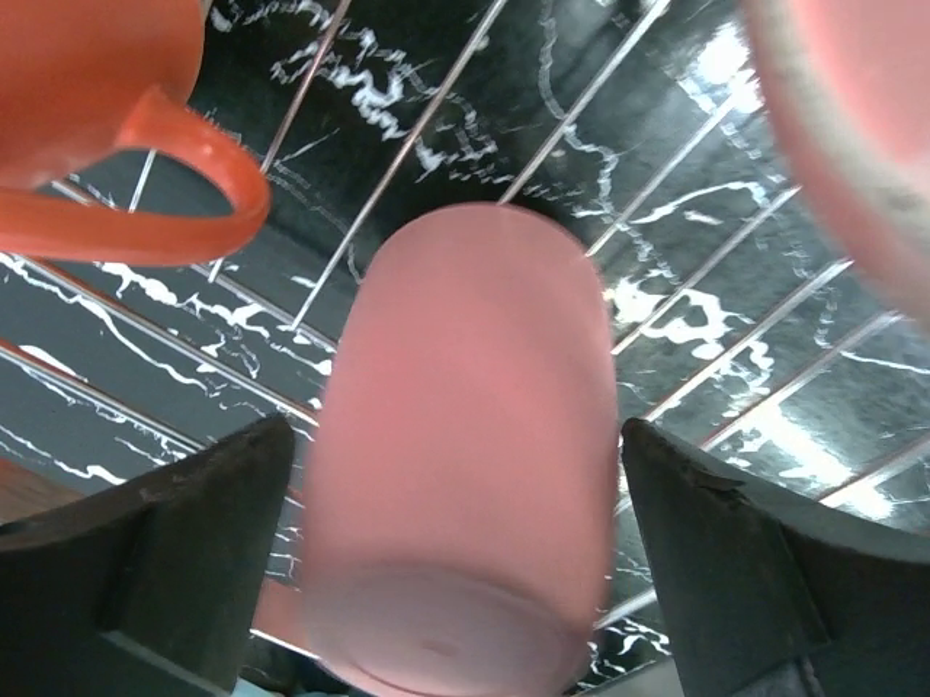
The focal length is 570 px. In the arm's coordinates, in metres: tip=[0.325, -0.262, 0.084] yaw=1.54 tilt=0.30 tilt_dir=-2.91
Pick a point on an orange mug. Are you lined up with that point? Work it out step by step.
Orange mug: at (98, 73)
Spot straight below the gripper: (459, 427)
Gap right in the image ~ -0.072 m
Gap up in the image ~ 0.084 m
Image right, in the arm's axes = (cos(yaw), sin(yaw)) = (cos(1.54), sin(1.54)) = (0.031, 1.000)
Image up, in the arm's axes = (-sin(yaw), cos(yaw)) = (-1.000, 0.031)
Move = gap right * image right + gap up * image up = -0.072 * (0.031, 1.000) + 0.084 * (-1.000, 0.031) = (-0.086, -0.069) m
New position = tip + move = (0.325, -0.262) + (-0.086, -0.069) = (0.239, -0.331) m
Distance to move = sqrt((-0.086)**2 + (-0.069)**2) = 0.110 m
Lined up (within 0.02 m)? 0.110 >= 0.02, so no
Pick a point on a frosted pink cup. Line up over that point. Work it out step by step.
Frosted pink cup: at (459, 490)
Spot straight below the gripper: (459, 427)
Gap right in the image ~ 0.004 m
Gap up in the image ~ 0.021 m (measured parallel to the ground, though from here the point appears below the landing spot)
Image right, in the arm's axes = (cos(yaw), sin(yaw)) = (cos(1.54), sin(1.54)) = (0.031, 1.000)
Image up, in the arm's axes = (-sin(yaw), cos(yaw)) = (-1.000, 0.031)
Move = gap right * image right + gap up * image up = 0.004 * (0.031, 1.000) + 0.021 * (-1.000, 0.031) = (-0.021, 0.005) m
New position = tip + move = (0.325, -0.262) + (-0.021, 0.005) = (0.304, -0.257) m
Distance to move = sqrt((-0.021)**2 + 0.005**2) = 0.022 m
Lined up before moving (within 0.02 m)? 0.022 >= 0.02, so no
